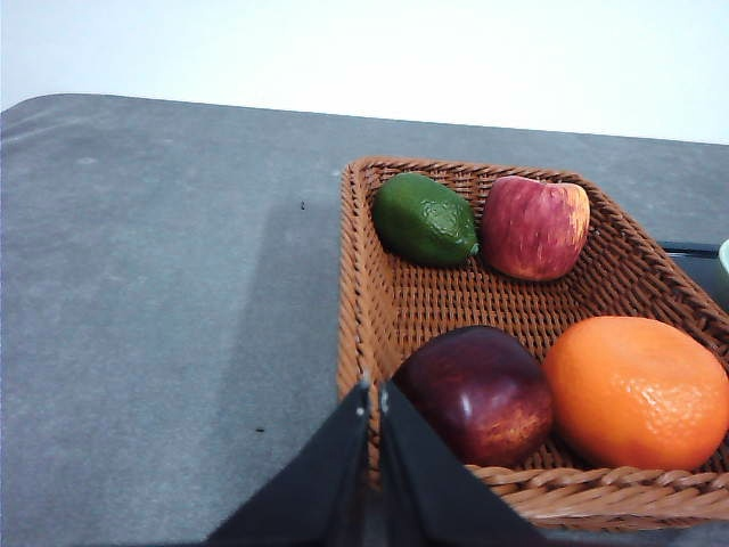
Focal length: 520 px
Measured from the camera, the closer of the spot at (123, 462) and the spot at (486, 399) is the spot at (486, 399).
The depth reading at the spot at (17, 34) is 62.3 cm.
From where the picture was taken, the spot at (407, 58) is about 66.8 cm away.
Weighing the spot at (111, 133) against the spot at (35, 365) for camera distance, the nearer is the spot at (35, 365).
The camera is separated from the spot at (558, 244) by 33.4 cm.
